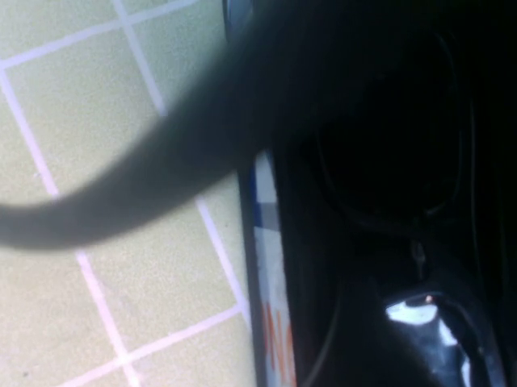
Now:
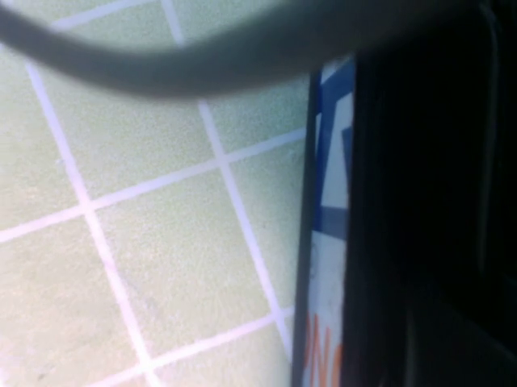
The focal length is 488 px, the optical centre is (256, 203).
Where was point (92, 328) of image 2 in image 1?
[72, 326]
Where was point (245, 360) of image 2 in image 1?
[215, 349]
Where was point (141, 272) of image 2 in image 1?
[116, 272]
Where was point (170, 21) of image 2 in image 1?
[132, 46]
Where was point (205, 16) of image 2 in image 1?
[164, 40]
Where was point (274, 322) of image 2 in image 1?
[240, 313]
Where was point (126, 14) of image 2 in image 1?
[93, 40]
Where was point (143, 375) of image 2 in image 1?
[121, 368]
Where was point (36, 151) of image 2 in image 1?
[15, 166]
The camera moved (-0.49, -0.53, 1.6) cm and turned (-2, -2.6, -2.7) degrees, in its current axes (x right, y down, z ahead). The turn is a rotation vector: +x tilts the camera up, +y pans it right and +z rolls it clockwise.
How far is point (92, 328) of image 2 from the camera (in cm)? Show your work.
In image 1: (72, 326)
Lens distortion: small
With the camera's turn undone = (72, 326) rotated by (2, 2.6, 2.7) degrees = (93, 298)
Parallax in y = 298 - 328 = -30 px
Pixels from centre = 298 - 203 = 95 px
Depth = (focal length * move down - pixels from centre * move ahead) / parallax = (488 * (-0.53) - 95 * 1.6) / (-30) = (-258.64 - 152) / (-30) = -410.64 / (-30) = 13.7 cm
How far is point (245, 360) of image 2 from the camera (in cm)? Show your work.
In image 1: (215, 349)
Lens distortion: small
With the camera's turn undone = (215, 349) rotated by (2, 2.6, 2.7) degrees = (231, 329)
Parallax in y = 329 - 360 = -31 px
Pixels from centre = 329 - 203 = 126 px
Depth = (focal length * move down - pixels from centre * move ahead) / parallax = (488 * (-0.53) - 126 * 1.6) / (-31) = (-258.64 - 201.6) / (-31) = -460.24 / (-31) = 14.8 cm
